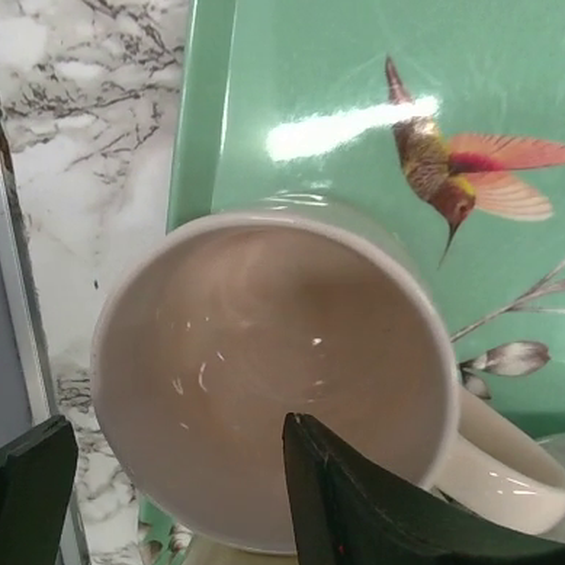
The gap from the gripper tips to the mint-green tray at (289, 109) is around 11.8 cm.
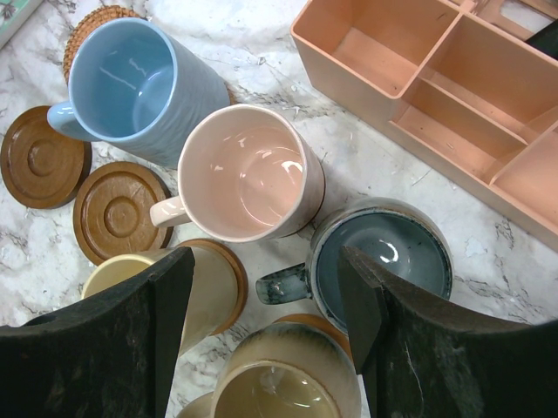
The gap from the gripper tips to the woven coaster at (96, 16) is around 35.1 cm.
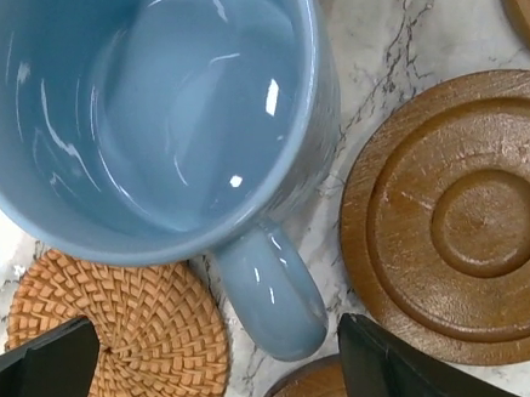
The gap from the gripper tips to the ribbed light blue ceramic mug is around 9.2 cm.
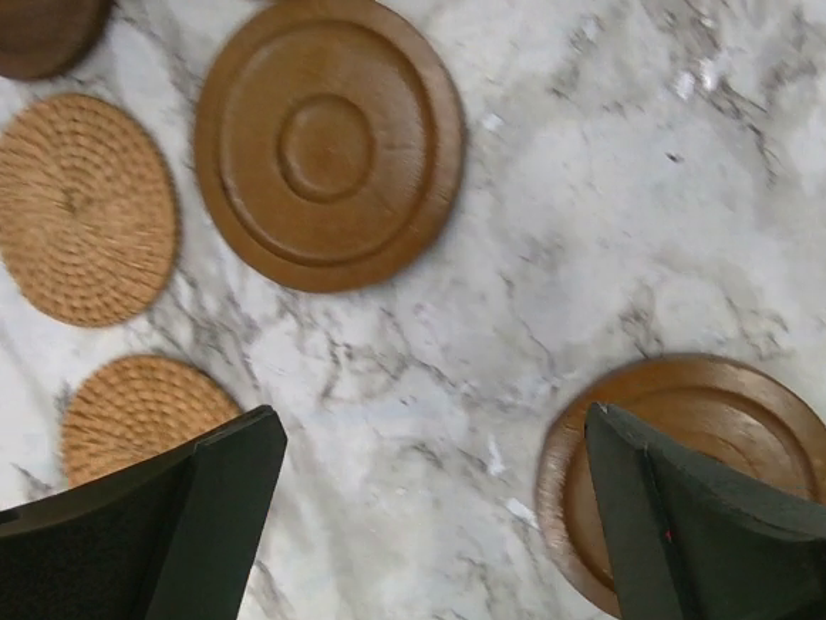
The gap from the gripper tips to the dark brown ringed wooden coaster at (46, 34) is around 23.5 cm.
